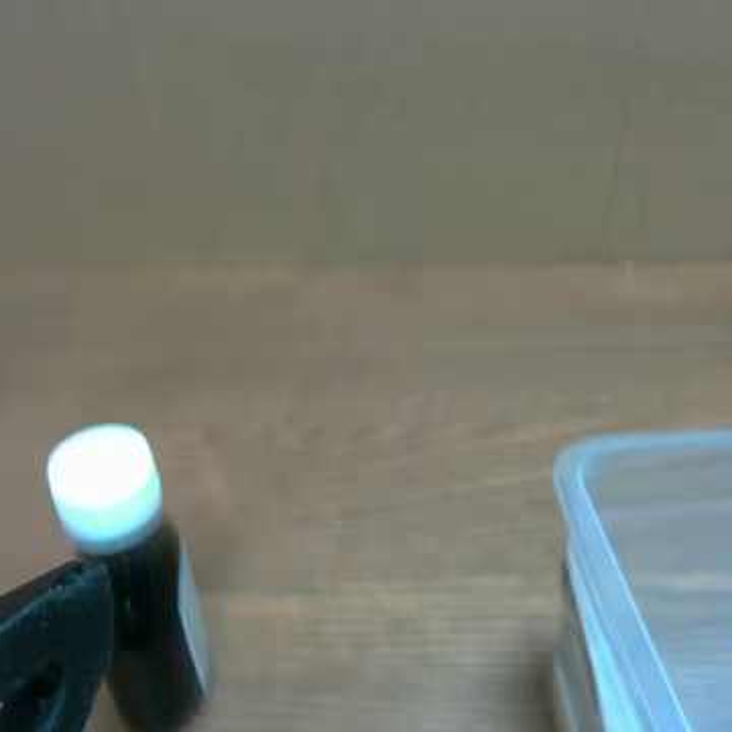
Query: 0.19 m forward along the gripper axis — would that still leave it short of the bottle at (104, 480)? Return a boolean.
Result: false
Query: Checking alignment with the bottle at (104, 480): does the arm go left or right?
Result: left
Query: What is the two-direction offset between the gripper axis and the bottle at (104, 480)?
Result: 0.095 m left, 0.044 m down
